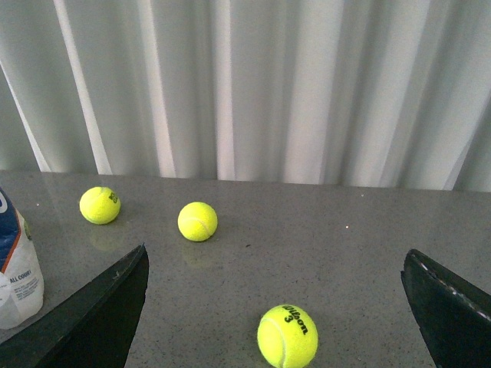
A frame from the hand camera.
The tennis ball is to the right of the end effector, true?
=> Yes
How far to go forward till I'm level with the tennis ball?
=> 122 millimetres
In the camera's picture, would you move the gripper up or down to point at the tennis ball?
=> Down
